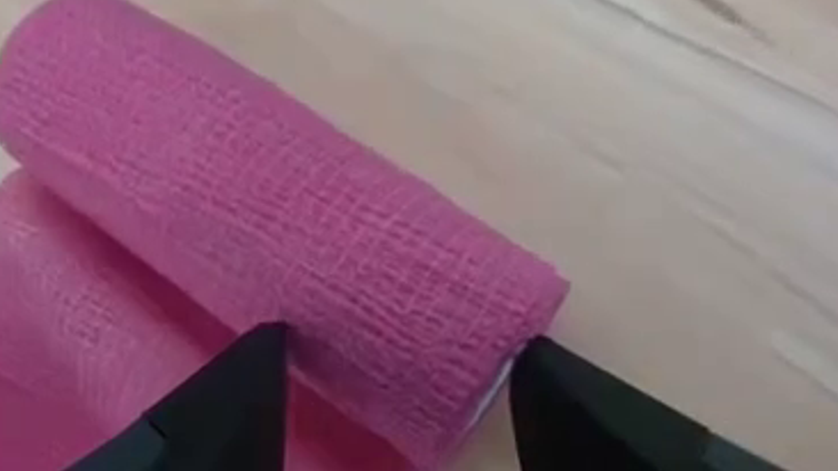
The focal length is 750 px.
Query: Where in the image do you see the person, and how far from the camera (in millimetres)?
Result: I can't answer that: there isn't a person in the photo.
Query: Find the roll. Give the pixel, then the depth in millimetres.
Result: (266,213), 109 mm
